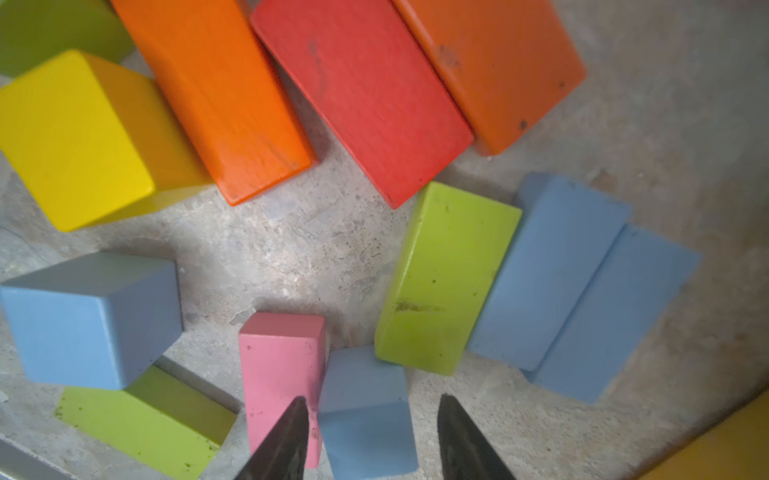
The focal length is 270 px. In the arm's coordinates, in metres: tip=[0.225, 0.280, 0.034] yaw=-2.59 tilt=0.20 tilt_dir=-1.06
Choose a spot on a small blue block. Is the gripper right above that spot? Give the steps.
Small blue block: at (366, 432)
Spot straight below the gripper: (375, 405)
Gap right in the image: about -0.003 m
Gap up in the image: about -0.002 m
Image right, in the arm's axes = (cos(yaw), sin(yaw)) = (cos(-2.59), sin(-2.59)) = (-0.852, -0.524)
Image up, in the arm's axes = (-sin(yaw), cos(yaw)) = (0.524, -0.852)
Move = gap right * image right + gap up * image up = -0.003 * (-0.852, -0.524) + (-0.002) * (0.524, -0.852) = (0.002, 0.003) m
New position = tip + move = (0.225, 0.280) + (0.002, 0.003) = (0.227, 0.283) m
Distance to move = sqrt(0.002^2 + 0.003^2) = 0.004 m
Lined up (within 0.02 m)? 0.004 < 0.02, so yes
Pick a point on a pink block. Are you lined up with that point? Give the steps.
Pink block: at (278, 365)
Spot straight below the gripper: (375, 405)
Gap right in the image: about -0.035 m
Gap up in the image: about 0.011 m
Image right, in the arm's axes = (cos(yaw), sin(yaw)) = (cos(-2.59), sin(-2.59)) = (-0.852, -0.524)
Image up, in the arm's axes = (-sin(yaw), cos(yaw)) = (0.524, -0.852)
Move = gap right * image right + gap up * image up = -0.035 * (-0.852, -0.524) + 0.011 * (0.524, -0.852) = (0.036, 0.009) m
New position = tip + move = (0.225, 0.280) + (0.036, 0.009) = (0.261, 0.289) m
Distance to move = sqrt(0.036^2 + 0.009^2) = 0.037 m
Lined up (within 0.02 m)? 0.037 >= 0.02, so no
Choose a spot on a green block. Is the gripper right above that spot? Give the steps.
Green block: at (445, 274)
Spot straight below the gripper: (375, 405)
Gap right in the image: about 0.022 m
Gap up in the image: about 0.044 m
Image right, in the arm's axes = (cos(yaw), sin(yaw)) = (cos(-2.59), sin(-2.59)) = (-0.852, -0.524)
Image up, in the arm's axes = (-sin(yaw), cos(yaw)) = (0.524, -0.852)
Move = gap right * image right + gap up * image up = 0.022 * (-0.852, -0.524) + 0.044 * (0.524, -0.852) = (0.004, -0.049) m
New position = tip + move = (0.225, 0.280) + (0.004, -0.049) = (0.229, 0.231) m
Distance to move = sqrt(0.004^2 + (-0.049)^2) = 0.049 m
Lined up (within 0.02 m)? 0.049 >= 0.02, so no
